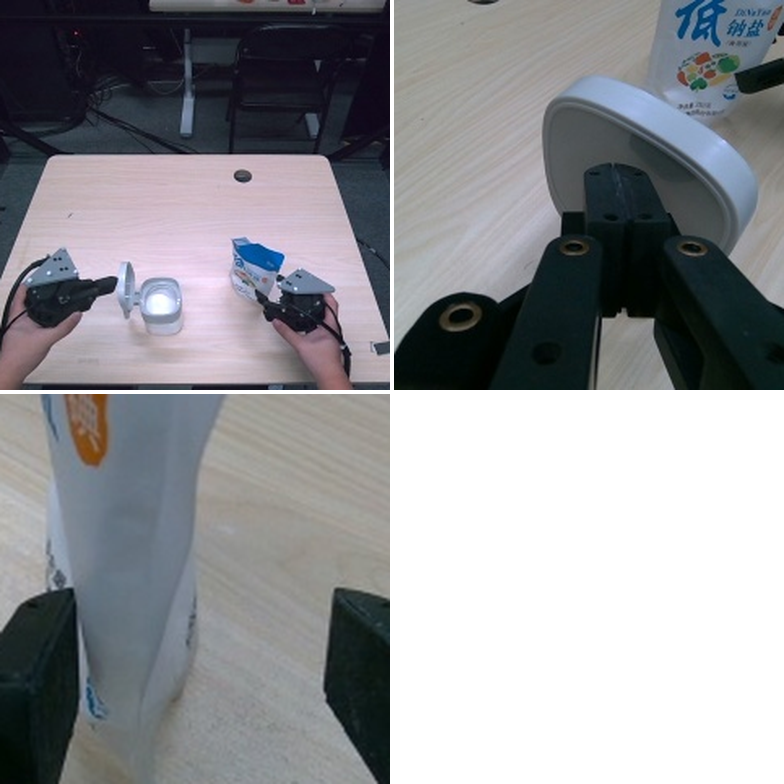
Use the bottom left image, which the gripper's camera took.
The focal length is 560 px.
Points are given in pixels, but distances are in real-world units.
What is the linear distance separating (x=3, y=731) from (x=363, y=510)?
0.184 meters

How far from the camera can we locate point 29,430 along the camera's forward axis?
22.3cm

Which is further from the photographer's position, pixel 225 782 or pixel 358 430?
pixel 358 430

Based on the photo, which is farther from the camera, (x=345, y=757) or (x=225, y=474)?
(x=225, y=474)

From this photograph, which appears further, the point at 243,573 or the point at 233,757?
the point at 243,573

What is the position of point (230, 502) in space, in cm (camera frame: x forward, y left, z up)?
(21.3, -1.3, 3.3)

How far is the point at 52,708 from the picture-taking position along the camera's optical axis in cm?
7.5

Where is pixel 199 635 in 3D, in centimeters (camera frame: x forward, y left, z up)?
(17.5, -0.1, -1.4)

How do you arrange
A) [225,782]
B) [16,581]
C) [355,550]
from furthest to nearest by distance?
[355,550]
[16,581]
[225,782]

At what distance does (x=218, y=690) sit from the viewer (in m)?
0.164

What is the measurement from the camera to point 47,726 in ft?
0.236

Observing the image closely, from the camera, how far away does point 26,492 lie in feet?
0.662

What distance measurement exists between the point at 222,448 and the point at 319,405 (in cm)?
6.0

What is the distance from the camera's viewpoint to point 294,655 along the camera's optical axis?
0.175 meters

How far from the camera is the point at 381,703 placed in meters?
0.086

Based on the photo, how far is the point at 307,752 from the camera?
0.514 ft

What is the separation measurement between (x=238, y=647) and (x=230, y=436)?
4.12 inches

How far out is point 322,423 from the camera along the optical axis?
25.2 centimetres

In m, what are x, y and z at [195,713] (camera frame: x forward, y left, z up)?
(0.159, 0.000, -0.036)

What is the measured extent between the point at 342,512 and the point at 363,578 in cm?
3.2

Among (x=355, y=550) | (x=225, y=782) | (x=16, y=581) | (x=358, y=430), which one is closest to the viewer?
(x=225, y=782)

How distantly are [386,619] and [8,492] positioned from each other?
0.503 feet

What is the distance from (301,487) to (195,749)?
0.119 metres
